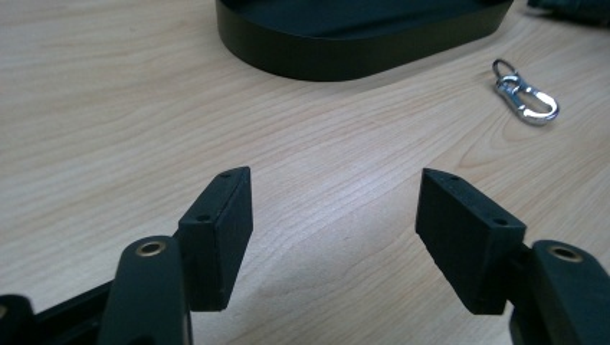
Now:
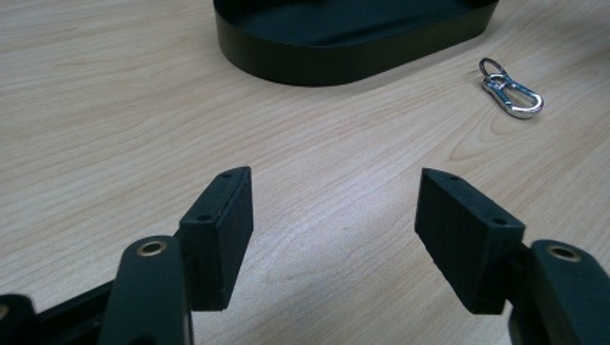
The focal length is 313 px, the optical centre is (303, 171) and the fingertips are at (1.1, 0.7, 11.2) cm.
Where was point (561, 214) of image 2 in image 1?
[576, 231]
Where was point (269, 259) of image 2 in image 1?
[264, 269]
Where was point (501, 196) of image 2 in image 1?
[513, 208]
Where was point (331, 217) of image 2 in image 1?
[332, 225]
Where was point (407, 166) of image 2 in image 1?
[414, 172]
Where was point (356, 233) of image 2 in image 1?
[358, 244]
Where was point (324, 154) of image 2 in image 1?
[326, 155]
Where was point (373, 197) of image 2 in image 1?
[377, 205]
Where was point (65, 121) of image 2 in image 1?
[47, 108]
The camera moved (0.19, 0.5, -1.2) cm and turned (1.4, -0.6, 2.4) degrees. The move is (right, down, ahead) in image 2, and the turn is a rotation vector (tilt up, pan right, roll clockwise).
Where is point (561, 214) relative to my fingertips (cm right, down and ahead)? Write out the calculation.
In image 1: (576, 231)
Lens distortion: small
Corrected for the turn = (576, 231) rotated by (-1.4, 0.6, -2.4) degrees = (586, 228)
Shift in x = 586 − 561 = 25 px
Pixels from centre = 586 − 303 = 283 px
Depth = (focal length × move right − pixels from centre × move ahead) ÷ shift = (313 × 0.19 − 283 × (-1.2)) ÷ 25 = (59.47 − (-339.6)) ÷ 25 = 399.07 ÷ 25 = 16.0 cm
Right of the camera ≈ 13.4 cm
Down from the camera ≈ 2.2 cm
Offset = (right, down, depth) − fingertips = (13.4, 2.2, 16.0) − (1.1, 0.7, 11.2) = (12.3, 1.5, 4.8) cm
Between the fingers? no
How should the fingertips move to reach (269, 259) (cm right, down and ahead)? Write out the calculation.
In image 1: (264, 269)
Lens distortion: small
Corrected for the turn = (264, 269) rotated by (-1.4, 0.6, -2.4) degrees = (271, 279)
Shift in y = 279 − 259 = 20 px
Pixels from centre = 279 − 171 = 108 px
Depth = (focal length × move down − pixels from centre × move ahead) ÷ shift = (313 × 0.5 − 108 × (-1.2)) ÷ 20 = (156.5 − (-129.6)) ÷ 20 = 286.1 ÷ 20 = 14.3 cm
Right of the camera = (x − centre x) × depth ÷ focal length = (269 − 303) × 14.3 ÷ 313 = -1.6 cm
Down from the camera = (y − centre y) × depth ÷ focal length = (259 − 171) × 14.3 ÷ 313 = 4.0 cm
Offset = (right, down, depth) − fingertips = (-1.6, 4.0, 14.3) − (1.1, 0.7, 11.2) = (-2.7, 3.3, 3.1) cm
Between the fingers? no
